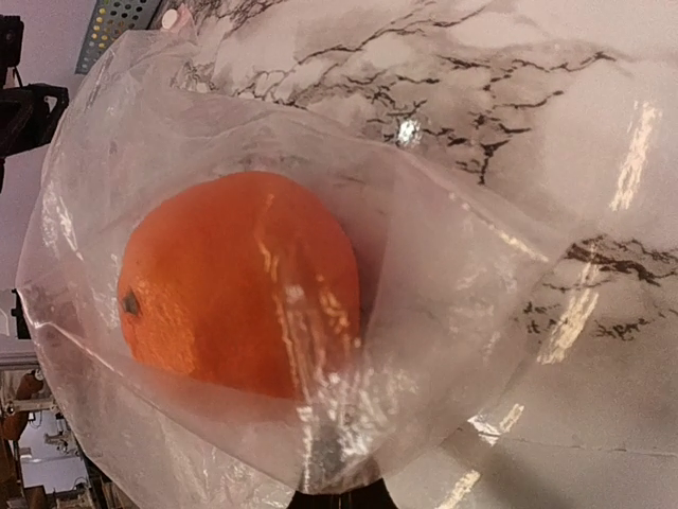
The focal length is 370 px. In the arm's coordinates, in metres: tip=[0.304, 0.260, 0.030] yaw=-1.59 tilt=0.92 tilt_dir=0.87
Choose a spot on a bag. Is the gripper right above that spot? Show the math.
Bag: at (450, 257)
Spot straight below the gripper: (384, 415)
Error right in the image ≈ 0.024 m
Error up in the image ≈ 0.050 m
Image right, in the arm's axes = (cos(yaw), sin(yaw)) = (cos(-1.59), sin(-1.59)) = (-0.019, -1.000)
Image up, in the arm's axes = (-sin(yaw), cos(yaw)) = (1.000, -0.019)
Move = error right × image right + error up × image up = 0.024 × (-0.019, -1.000) + 0.050 × (1.000, -0.019) = (0.050, -0.025) m
Target = tip + move = (0.304, 0.260) + (0.050, -0.025) = (0.354, 0.235) m
Length of the move = √(0.050² + (-0.025)²) = 0.056 m
Lined up (within 0.02 m)? 0.056 ≥ 0.02, so no
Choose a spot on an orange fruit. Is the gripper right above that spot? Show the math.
Orange fruit: at (238, 294)
Spot straight below the gripper: (384, 415)
Error right in the image ≈ -0.006 m
Error up in the image ≈ 0.041 m
Image right, in the arm's axes = (cos(yaw), sin(yaw)) = (cos(-1.59), sin(-1.59)) = (-0.019, -1.000)
Image up, in the arm's axes = (-sin(yaw), cos(yaw)) = (1.000, -0.019)
Move = error right × image right + error up × image up = -0.006 × (-0.019, -1.000) + 0.041 × (1.000, -0.019) = (0.041, 0.005) m
Target = tip + move = (0.304, 0.260) + (0.041, 0.005) = (0.345, 0.265) m
Length of the move = √(0.041² + 0.005²) = 0.041 m
Lined up (within 0.02 m)? 0.041 ≥ 0.02, so no
